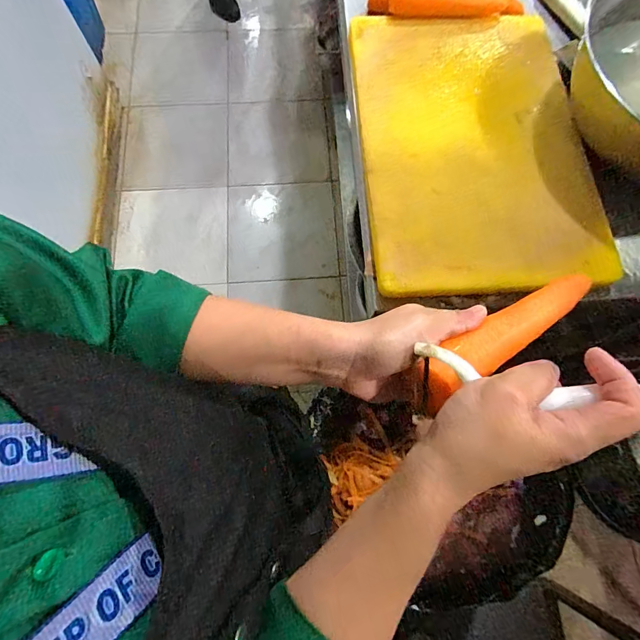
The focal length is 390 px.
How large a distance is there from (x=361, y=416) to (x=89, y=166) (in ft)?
4.40

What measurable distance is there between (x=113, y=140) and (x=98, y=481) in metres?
1.67

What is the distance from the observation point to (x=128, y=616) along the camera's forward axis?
0.16 meters

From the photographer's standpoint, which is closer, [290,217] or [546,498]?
[546,498]

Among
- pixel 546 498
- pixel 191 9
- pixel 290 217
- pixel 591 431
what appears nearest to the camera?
pixel 591 431

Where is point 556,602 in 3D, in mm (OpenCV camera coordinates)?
(661, 788, 1060)

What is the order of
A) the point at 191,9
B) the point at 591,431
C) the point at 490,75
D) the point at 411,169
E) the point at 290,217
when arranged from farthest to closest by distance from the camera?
the point at 191,9 > the point at 290,217 > the point at 490,75 > the point at 411,169 > the point at 591,431

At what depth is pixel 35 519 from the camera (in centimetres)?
15.3

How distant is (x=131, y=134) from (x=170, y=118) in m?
0.18

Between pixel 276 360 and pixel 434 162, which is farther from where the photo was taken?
pixel 434 162

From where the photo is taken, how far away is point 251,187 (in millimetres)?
1562

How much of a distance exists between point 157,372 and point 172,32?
2140 mm

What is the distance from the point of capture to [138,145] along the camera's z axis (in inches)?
65.52

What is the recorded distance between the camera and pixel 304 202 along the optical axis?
1540mm

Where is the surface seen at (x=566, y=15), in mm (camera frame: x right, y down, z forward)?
(404, -500, 635)

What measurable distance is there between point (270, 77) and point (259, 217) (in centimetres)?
67.2

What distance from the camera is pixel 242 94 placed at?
173.9 centimetres

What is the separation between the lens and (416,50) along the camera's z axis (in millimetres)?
581

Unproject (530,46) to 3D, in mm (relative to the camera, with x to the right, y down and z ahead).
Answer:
(325, -421, 596)

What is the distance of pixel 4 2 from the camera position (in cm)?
97.8

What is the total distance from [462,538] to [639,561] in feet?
2.59

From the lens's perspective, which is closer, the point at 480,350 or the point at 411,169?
the point at 480,350

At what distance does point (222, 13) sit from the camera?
1.83 m
